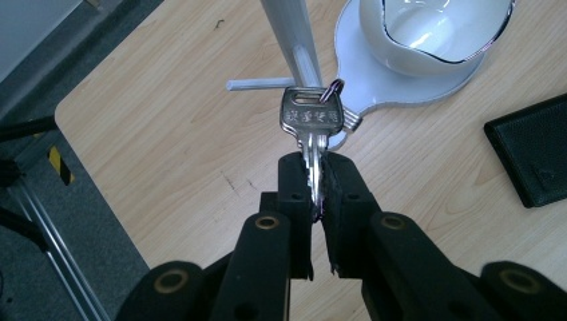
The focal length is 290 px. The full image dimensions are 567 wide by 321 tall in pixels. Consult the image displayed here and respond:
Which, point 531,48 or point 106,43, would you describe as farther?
point 106,43

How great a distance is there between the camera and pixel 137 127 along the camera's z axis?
15.73 inches

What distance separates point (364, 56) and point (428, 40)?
71mm

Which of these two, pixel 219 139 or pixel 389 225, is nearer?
pixel 389 225

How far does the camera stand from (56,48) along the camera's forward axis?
1.218m

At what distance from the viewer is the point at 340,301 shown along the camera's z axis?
312 millimetres

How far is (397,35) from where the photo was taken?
0.329 meters

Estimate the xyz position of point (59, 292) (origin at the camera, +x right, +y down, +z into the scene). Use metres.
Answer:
(-0.845, 0.495, 1.085)

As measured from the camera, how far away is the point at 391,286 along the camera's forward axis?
61mm

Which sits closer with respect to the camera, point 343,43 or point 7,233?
point 343,43

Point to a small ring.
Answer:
(334, 87)

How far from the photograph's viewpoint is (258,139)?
0.361m

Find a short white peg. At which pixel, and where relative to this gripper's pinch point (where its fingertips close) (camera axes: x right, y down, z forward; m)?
(258, 83), offset (-0.027, -0.060, 0.086)

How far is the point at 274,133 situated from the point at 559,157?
0.290m

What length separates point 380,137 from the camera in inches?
13.04

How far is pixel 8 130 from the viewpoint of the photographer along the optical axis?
41.35 inches

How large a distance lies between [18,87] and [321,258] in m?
1.526

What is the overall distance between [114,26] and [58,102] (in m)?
0.399

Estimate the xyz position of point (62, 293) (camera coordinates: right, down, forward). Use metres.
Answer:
(-0.832, 0.499, 1.081)
